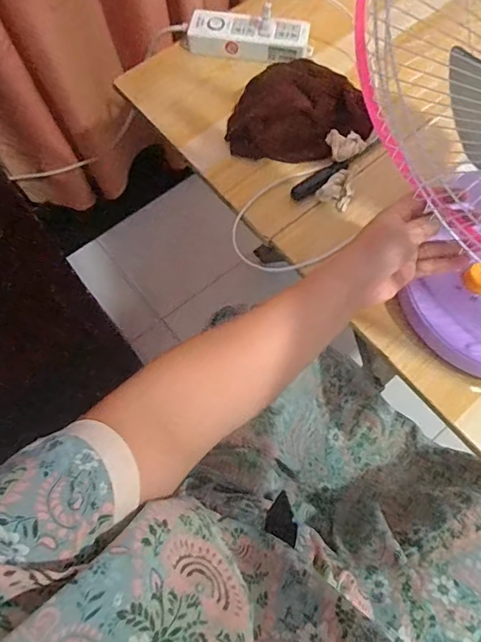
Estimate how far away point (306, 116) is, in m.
0.597
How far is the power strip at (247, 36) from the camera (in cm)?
67.2
